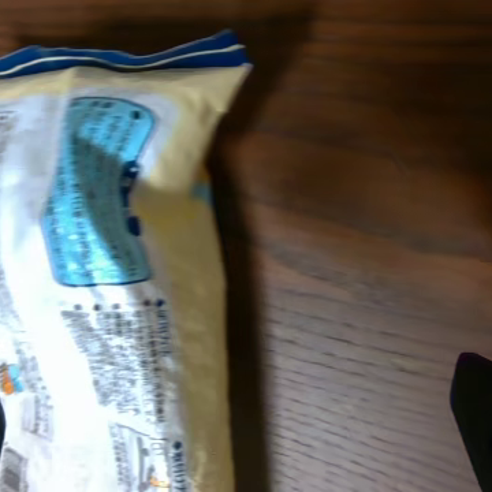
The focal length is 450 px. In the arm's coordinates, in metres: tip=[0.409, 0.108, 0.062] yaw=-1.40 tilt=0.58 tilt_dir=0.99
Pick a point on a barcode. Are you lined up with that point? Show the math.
Barcode: at (14, 462)
Going straight down, the gripper lands at: (299, 334)
Gap right in the image: about -0.110 m
Gap up in the image: about -0.060 m
Image right, in the arm's axes = (cos(yaw), sin(yaw)) = (cos(-1.40), sin(-1.40)) = (0.170, -0.985)
Image up, in the arm's axes = (-sin(yaw), cos(yaw)) = (0.985, 0.170)
Move = gap right * image right + gap up * image up = -0.110 * (0.170, -0.985) + (-0.060) * (0.985, 0.170) = (-0.078, 0.098) m
Goal = tip + move = (0.409, 0.108) + (-0.078, 0.098) = (0.331, 0.206) m
Length of the move = sqrt((-0.078)^2 + 0.098^2) = 0.125 m
Lined up (within 0.02 m)? 0.125 >= 0.02, so no
